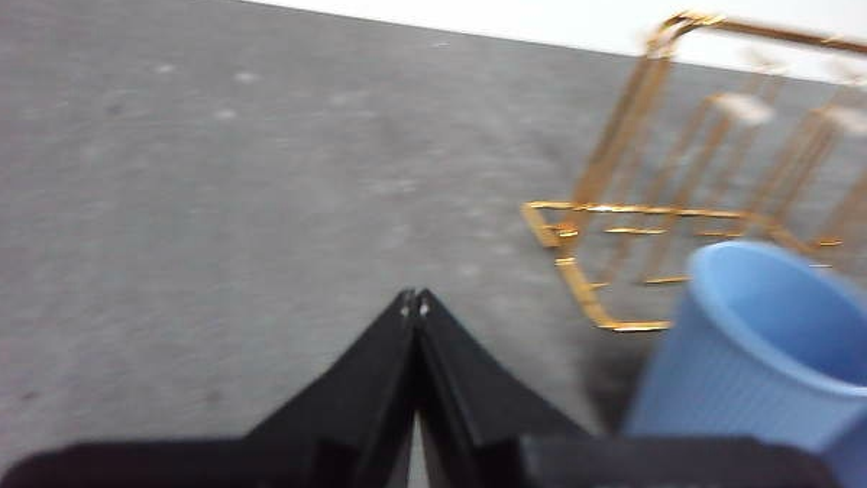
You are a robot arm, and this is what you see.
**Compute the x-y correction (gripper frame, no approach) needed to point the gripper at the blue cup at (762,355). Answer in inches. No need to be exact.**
5 inches right, 3 inches down.

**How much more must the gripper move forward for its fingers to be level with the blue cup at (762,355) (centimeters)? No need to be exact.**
8 centimeters.

